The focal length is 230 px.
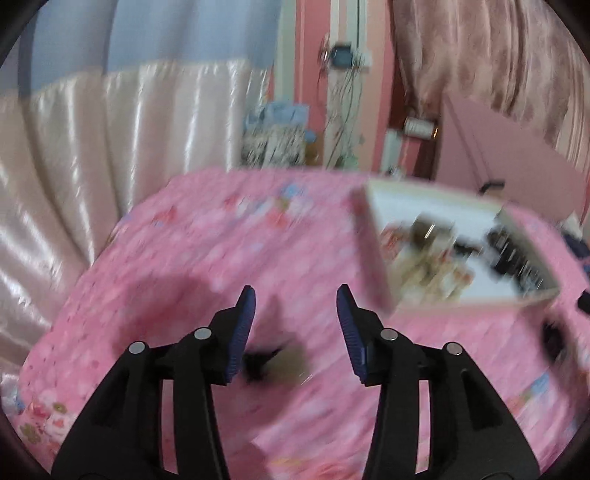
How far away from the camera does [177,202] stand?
323mm

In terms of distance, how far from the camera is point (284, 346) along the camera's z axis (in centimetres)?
16.9

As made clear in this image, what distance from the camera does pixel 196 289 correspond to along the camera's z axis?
0.656 feet

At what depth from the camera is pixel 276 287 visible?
216 millimetres

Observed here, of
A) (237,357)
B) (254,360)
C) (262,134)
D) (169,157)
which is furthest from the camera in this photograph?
(262,134)

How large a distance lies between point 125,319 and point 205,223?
6.27 inches

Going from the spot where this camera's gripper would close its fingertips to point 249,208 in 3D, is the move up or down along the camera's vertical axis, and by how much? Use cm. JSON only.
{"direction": "up", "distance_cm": 7.2}

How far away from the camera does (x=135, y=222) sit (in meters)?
0.279

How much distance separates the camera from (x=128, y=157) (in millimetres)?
289

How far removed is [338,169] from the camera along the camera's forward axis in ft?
3.429

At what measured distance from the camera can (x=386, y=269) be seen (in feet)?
0.657

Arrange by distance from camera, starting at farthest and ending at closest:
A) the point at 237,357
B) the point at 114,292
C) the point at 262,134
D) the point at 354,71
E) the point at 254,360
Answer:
the point at 354,71, the point at 262,134, the point at 114,292, the point at 254,360, the point at 237,357

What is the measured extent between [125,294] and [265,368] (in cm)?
16.0

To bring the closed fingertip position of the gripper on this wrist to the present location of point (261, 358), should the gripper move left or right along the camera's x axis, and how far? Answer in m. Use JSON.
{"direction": "left", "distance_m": 0.024}

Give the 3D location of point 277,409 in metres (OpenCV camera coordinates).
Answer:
(-0.012, 0.122, 0.126)

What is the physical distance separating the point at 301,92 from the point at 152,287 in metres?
0.999

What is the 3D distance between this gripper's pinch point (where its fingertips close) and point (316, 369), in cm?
7.4

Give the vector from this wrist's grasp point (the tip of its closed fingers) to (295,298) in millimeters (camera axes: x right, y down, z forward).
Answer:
(1, 23, 77)

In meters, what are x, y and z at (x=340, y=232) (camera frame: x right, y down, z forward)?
(0.059, -0.005, 0.290)

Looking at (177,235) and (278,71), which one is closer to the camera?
(177,235)

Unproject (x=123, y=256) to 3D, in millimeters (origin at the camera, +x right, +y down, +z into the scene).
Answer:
(-212, 26, 222)

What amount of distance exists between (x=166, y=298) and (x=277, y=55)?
104.9cm

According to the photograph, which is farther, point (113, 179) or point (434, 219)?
point (434, 219)

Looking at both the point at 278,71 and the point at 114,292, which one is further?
the point at 278,71

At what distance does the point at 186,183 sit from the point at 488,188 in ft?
4.197

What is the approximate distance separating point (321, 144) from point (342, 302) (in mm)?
1034

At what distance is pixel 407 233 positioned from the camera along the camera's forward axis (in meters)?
0.285
